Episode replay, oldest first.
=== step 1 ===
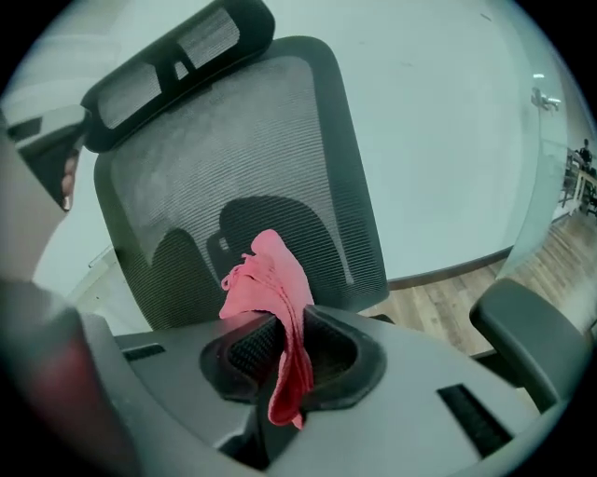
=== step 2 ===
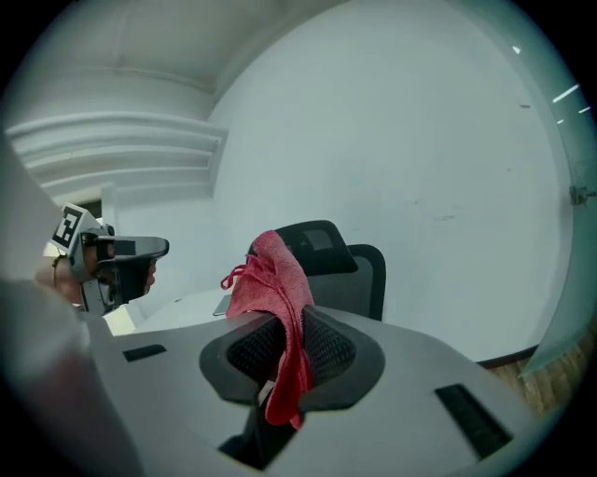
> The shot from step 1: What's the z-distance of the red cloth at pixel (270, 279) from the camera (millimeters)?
107 millimeters.
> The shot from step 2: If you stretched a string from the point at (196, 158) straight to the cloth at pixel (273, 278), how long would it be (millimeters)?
1703 millimeters.
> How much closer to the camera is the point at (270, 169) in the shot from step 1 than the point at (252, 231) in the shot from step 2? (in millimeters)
881 millimeters.
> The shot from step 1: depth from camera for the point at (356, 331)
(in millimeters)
61 millimeters.
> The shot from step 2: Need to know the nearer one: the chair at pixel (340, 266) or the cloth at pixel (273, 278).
The cloth.
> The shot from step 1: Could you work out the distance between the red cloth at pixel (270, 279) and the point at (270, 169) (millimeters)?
134 millimeters.
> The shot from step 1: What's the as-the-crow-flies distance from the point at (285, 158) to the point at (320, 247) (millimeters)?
124 millimeters.
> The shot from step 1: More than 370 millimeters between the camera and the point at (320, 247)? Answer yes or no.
No.
